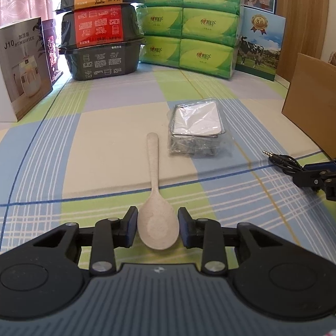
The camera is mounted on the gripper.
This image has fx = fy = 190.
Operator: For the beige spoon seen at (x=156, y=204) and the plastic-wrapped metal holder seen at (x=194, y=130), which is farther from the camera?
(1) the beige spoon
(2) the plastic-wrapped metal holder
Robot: (2) the plastic-wrapped metal holder
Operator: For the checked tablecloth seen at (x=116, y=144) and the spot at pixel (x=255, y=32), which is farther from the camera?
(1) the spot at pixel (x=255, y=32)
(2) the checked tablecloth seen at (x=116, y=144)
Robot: (1) the spot at pixel (x=255, y=32)
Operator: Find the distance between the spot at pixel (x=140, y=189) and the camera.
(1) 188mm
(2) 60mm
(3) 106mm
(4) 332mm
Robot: (1) 188mm
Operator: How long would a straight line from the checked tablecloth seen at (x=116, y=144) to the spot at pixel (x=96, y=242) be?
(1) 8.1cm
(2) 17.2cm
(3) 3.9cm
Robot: (2) 17.2cm
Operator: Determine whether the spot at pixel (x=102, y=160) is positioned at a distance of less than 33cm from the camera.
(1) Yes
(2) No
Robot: (1) Yes
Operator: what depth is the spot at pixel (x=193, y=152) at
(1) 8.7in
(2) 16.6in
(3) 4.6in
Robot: (1) 8.7in
